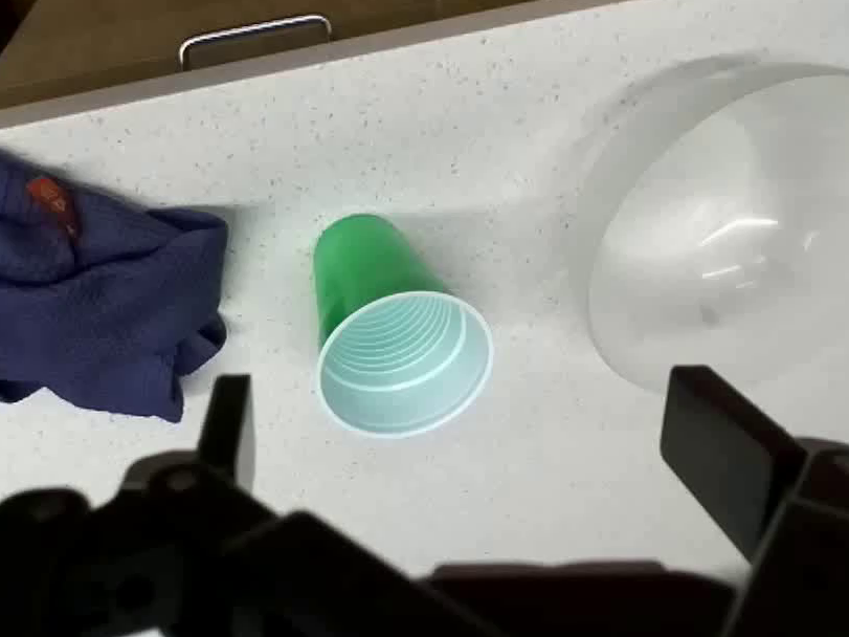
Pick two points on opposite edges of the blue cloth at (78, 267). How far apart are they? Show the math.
True size ≈ 11.7 cm
Edges: (44, 386), (101, 193)
Size in the image = √((101 − 44)² + (386 − 193)²) = 201 px
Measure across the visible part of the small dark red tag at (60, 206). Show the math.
True size ≈ 3.2 cm
Edges: (34, 180), (80, 226)
Size in the image = √((80 − 34)² + (226 − 180)²) = 65 px
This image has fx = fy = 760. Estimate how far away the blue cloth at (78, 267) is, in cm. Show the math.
Depth = focal length × true size ÷ size in the image = 760 × 11.7 ÷ 201 = 44.2 cm
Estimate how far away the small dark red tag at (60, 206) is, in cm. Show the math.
Depth = focal length × true size ÷ size in the image = 760 × 3.2 ÷ 65 = 37.4 cm
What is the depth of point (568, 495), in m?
0.642
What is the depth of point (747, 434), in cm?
12.7
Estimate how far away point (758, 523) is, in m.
0.125
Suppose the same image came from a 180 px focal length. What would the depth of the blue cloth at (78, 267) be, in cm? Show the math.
Depth = focal length × true size ÷ size in the image = 180 × 11.7 ÷ 201 = 10.5 cm
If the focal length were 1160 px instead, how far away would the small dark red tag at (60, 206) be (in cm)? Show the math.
Depth = focal length × true size ÷ size in the image = 1160 × 3.2 ÷ 65 = 57.1 cm
